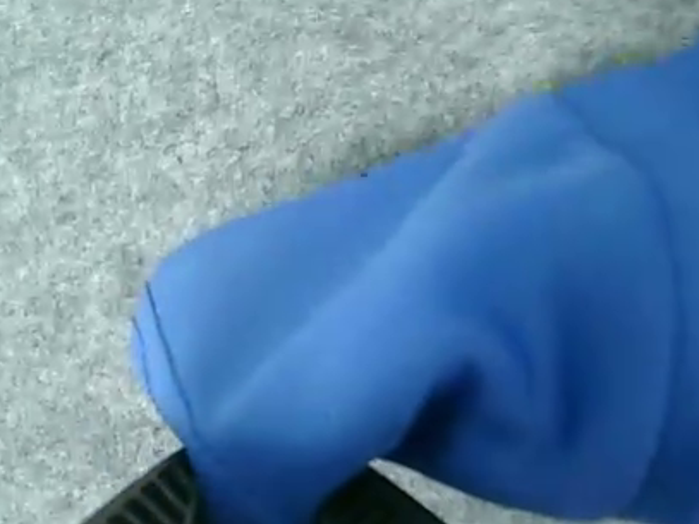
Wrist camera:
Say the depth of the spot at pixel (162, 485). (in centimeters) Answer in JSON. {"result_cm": 11.1}
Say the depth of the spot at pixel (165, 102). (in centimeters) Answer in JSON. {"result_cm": 21.0}
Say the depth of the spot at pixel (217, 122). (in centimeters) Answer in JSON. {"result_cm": 20.6}
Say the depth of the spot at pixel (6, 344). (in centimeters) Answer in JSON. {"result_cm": 21.3}
